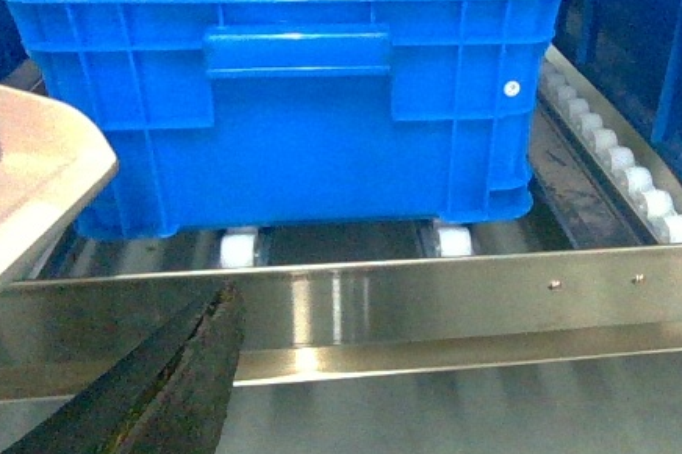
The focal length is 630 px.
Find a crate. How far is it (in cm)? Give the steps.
Location: (324, 61)
Endpoints: (45, 75), (543, 52)
Apparent span = √((543 - 45)² + (75 - 52)²) = 499 px
True span ≈ 29.1 cm
Distance = focal length × true span / apparent span = 630 × 29.1 / 499 = 36.7 cm
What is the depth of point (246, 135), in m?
0.39
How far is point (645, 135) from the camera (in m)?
0.59
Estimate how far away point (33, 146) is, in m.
0.33
